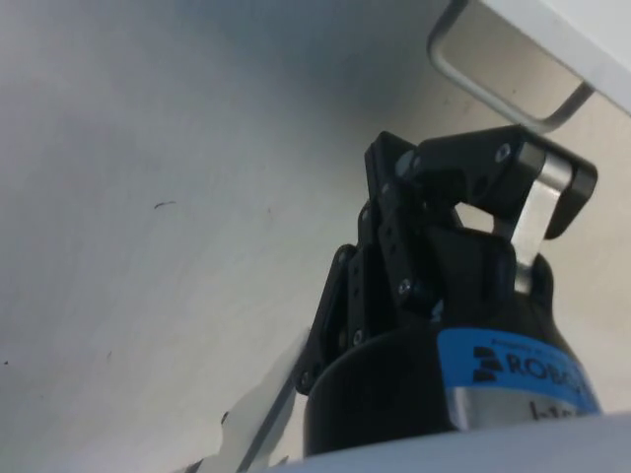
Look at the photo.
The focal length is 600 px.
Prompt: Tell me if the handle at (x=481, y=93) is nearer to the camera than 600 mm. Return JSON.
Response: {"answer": true}

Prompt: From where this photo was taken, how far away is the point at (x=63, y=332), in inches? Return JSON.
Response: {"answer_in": 18.1}

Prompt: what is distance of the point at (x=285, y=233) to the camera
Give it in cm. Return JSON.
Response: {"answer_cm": 46.7}

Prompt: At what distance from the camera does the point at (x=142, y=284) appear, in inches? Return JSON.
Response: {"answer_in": 18.1}

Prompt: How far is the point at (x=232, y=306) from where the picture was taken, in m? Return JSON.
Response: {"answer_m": 0.476}

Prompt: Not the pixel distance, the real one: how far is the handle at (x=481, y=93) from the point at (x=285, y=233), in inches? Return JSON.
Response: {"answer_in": 7.2}

